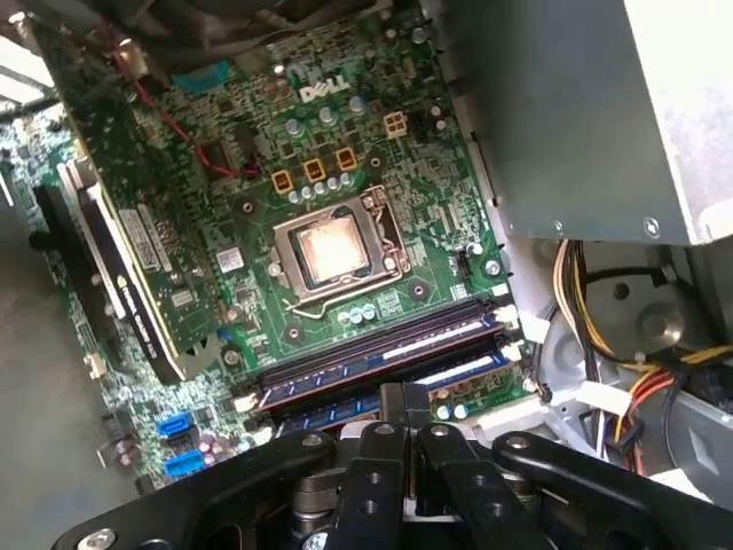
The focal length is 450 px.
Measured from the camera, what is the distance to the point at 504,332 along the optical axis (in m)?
0.243

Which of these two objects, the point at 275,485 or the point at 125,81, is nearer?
the point at 275,485

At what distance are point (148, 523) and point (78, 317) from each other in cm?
22.0

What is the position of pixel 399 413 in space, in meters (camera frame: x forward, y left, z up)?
(0.147, -0.010, -0.043)

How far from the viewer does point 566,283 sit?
9.90 inches

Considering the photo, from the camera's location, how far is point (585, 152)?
0.147 m

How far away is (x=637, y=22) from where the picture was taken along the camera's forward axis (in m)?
0.107

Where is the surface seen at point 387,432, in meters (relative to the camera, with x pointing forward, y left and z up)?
(0.124, -0.006, -0.042)

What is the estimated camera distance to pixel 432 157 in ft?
0.815

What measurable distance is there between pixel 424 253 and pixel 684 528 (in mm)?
187

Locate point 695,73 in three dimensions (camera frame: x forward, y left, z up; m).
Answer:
(0.107, -0.079, 0.049)

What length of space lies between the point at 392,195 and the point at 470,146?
0.052 m

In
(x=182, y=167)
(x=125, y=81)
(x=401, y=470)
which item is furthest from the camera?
(x=182, y=167)

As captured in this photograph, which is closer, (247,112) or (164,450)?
(247,112)

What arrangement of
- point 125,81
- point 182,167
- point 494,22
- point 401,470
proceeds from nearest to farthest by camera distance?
point 401,470
point 494,22
point 125,81
point 182,167

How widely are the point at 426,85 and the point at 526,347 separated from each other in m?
0.158

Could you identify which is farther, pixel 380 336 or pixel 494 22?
pixel 380 336

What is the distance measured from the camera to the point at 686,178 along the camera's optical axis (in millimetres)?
110

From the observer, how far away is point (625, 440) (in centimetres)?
24.8

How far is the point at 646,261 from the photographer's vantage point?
265 millimetres

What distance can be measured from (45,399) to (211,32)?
19.4 cm

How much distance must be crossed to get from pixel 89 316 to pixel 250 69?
6.49 inches

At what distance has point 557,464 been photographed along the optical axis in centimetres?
10.4
